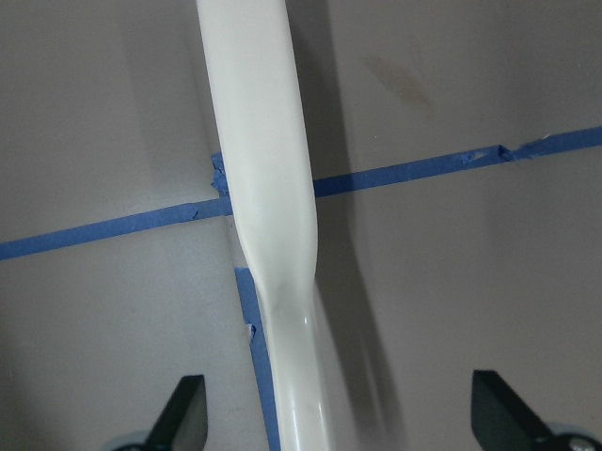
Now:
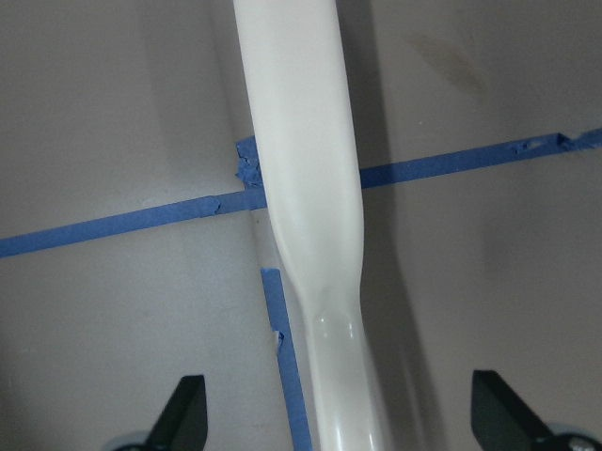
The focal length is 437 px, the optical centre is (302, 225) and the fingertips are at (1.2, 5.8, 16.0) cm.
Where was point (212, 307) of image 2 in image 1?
[191, 303]
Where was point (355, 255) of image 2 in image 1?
[309, 255]
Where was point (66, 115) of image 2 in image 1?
[59, 130]
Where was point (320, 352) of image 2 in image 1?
[277, 342]
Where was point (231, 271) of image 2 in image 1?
[208, 270]
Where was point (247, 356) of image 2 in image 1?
[223, 347]
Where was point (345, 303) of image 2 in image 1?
[300, 297]
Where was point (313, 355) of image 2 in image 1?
[272, 344]
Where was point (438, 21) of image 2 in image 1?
[391, 45]
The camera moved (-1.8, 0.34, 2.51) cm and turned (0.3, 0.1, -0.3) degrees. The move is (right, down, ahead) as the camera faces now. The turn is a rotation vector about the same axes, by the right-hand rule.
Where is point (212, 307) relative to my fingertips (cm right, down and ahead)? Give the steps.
Match in image 1: (191, 303)
Lens distortion: small
With the camera's turn undone = (191, 303) rotated by (-0.3, -0.1, 0.3) degrees = (190, 305)
Disparity in x = 190 - 212 = -22 px
Pixels from centre = 190 - 302 = -112 px
Depth = (focal length × move right - pixels from centre × move ahead) / disparity = (437 × (-1.8) - (-112) × 2.51) / (-22) = (-786.6 - (-281.12)) / (-22) = -505.48 / (-22) = 23.0 cm
Right of the camera = (x - centre x) × depth / focal length = (212 - 302) × 23.0 / 437 = -4.7 cm
Down from the camera = (y - centre y) × depth / focal length = (307 - 225) × 23.0 / 437 = 4.3 cm
From the fingertips = (right, down, depth) - fingertips = (-4.7, 4.3, 23.0) - (1.2, 5.8, 16.0) = (-5.9, -1.5, 7.0) cm
Between the fingers? no
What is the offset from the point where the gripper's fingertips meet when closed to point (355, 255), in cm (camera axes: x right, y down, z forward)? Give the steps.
Match in image 1: (309, 255)
Lens distortion: small
With the camera's turn undone = (309, 255) rotated by (-0.3, -0.1, 0.3) degrees = (308, 257)
Disparity in x = 308 - 355 = -47 px
Pixels from centre = 308 - 302 = 6 px
Depth = (focal length × move right - pixels from centre × move ahead) / disparity = (437 × (-1.8) - 6 × 2.51) / (-47) = (-786.6 - 15.06) / (-47) = -801.66 / (-47) = 17.1 cm
Right of the camera = (x - centre x) × depth / focal length = (355 - 302) × 17.1 / 437 = 2.1 cm
Down from the camera = (y - centre y) × depth / focal length = (255 - 225) × 17.1 / 437 = 1.2 cm
From the fingertips = (right, down, depth) - fingertips = (2.1, 1.2, 17.1) - (1.2, 5.8, 16.0) = (0.9, -4.6, 1.1) cm
Between the fingers? no
